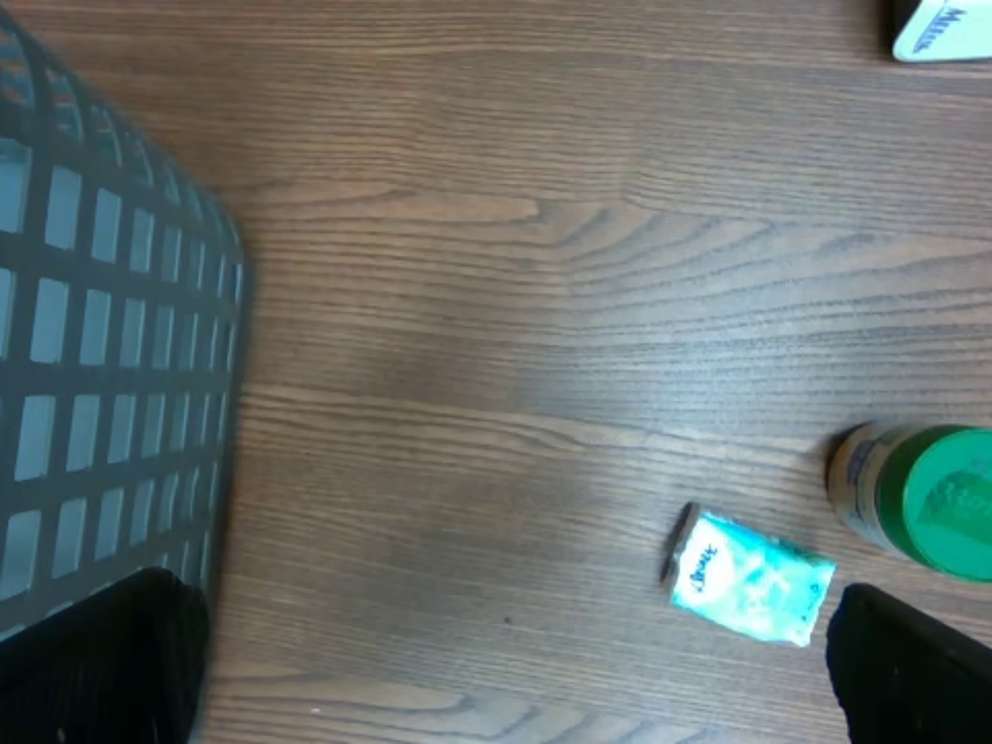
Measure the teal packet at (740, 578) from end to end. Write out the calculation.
Actual size ≈ 7.7 cm
Edges: (674, 550), (819, 611)
Size in the image = √((819 − 674)² + (611 − 550)²) = 157 px
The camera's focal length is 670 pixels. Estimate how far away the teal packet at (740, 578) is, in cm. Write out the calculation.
Depth = focal length × actual size ÷ size in the image = 670 × 7.7 ÷ 157 = 32.9 cm
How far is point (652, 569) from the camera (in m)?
0.375
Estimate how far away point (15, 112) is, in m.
0.183
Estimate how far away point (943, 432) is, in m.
0.290
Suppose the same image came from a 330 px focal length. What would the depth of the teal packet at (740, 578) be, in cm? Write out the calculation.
Depth = focal length × actual size ÷ size in the image = 330 × 7.7 ÷ 157 = 16.2 cm
